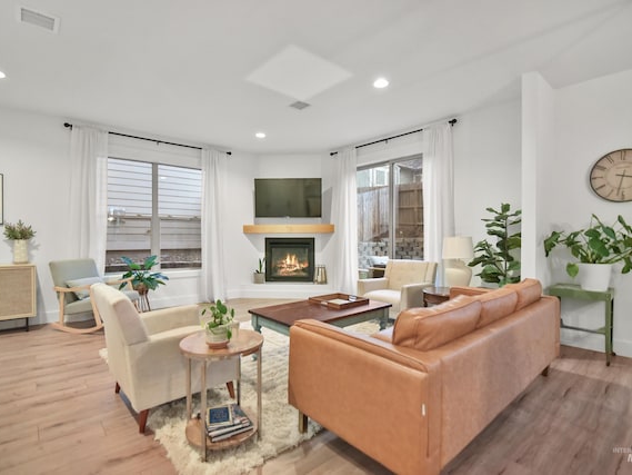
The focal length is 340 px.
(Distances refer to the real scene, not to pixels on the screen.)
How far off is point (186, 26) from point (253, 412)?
9.29 ft

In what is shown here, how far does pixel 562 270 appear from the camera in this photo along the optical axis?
3693 mm

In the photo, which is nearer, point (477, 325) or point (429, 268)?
point (477, 325)

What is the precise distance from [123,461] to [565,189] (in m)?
4.46

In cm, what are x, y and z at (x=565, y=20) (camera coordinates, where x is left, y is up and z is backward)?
(-182, 158, -250)

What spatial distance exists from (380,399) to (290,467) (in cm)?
69

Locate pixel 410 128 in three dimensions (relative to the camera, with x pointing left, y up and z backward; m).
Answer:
(-1.40, 1.61, -5.06)

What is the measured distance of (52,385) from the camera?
2.69 m

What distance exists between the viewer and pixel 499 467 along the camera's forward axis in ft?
5.75

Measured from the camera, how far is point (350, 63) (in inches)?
124

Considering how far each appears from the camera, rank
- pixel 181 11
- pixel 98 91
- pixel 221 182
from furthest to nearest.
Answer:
pixel 221 182
pixel 98 91
pixel 181 11

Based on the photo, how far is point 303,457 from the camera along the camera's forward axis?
5.98ft

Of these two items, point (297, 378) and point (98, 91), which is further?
point (98, 91)

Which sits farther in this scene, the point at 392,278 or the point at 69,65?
the point at 392,278

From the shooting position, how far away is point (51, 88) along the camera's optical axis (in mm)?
3643

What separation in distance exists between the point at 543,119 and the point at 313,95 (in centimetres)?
240

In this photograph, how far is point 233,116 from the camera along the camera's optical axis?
14.9 ft

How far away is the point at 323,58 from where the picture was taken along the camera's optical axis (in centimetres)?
304

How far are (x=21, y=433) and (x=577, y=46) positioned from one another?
16.1 ft

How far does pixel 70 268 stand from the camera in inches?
166

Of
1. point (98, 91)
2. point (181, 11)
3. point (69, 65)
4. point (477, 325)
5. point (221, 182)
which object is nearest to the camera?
point (477, 325)

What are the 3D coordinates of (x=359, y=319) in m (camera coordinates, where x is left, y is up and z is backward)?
(-0.40, -0.76, -3.15)

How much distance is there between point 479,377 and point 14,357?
408cm
